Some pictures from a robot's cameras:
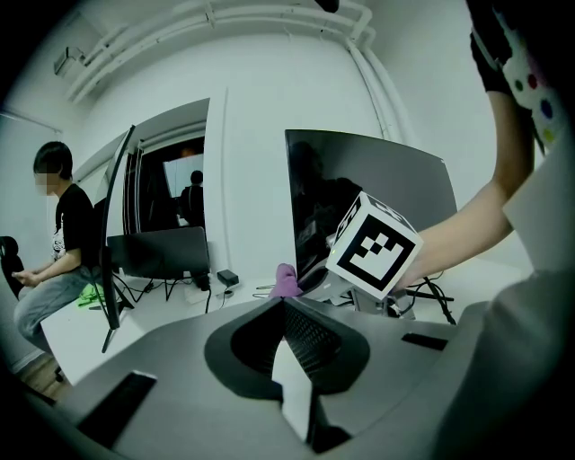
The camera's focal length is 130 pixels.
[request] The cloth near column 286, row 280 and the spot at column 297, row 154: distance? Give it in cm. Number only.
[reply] 25.6
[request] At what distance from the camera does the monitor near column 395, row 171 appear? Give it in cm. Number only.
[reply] 28.5
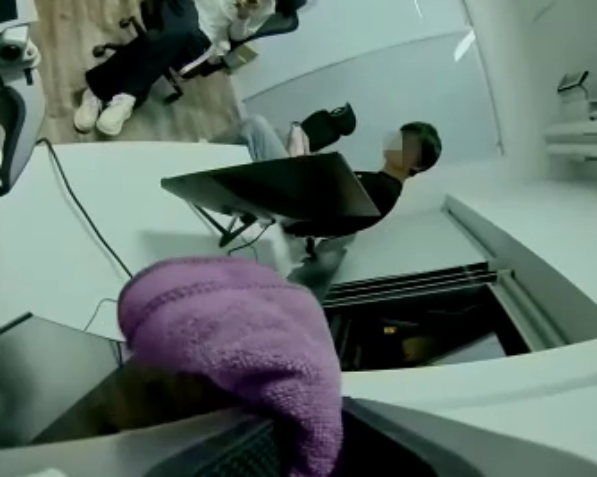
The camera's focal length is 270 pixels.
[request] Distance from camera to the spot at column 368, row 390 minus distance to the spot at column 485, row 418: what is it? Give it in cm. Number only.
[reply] 15.1
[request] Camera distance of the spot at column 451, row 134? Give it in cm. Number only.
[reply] 227.0
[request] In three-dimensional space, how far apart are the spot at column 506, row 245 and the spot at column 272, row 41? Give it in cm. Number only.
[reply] 281.9
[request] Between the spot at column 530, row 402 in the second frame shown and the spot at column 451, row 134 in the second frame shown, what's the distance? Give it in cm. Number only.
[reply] 251.5
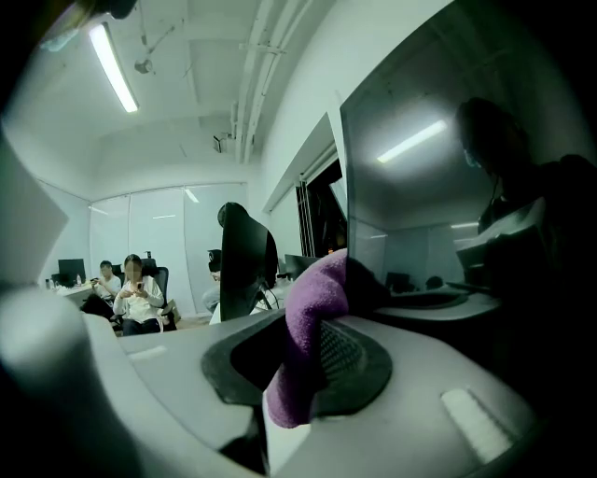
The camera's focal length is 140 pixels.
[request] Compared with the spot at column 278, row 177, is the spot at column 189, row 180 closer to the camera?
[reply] No.
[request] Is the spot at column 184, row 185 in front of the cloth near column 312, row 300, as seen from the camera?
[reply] No.
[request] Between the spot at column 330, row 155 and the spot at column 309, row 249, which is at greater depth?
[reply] spot at column 309, row 249
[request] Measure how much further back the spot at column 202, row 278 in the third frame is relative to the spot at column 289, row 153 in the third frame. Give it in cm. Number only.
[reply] 102.3
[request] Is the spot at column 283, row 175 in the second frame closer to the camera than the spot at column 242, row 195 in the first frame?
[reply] Yes.
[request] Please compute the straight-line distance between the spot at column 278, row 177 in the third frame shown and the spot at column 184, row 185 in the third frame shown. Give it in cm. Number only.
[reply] 202.5
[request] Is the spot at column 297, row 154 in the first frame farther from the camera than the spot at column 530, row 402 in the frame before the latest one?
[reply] No.
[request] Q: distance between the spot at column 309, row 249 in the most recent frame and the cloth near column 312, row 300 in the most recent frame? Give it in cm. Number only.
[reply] 135.2
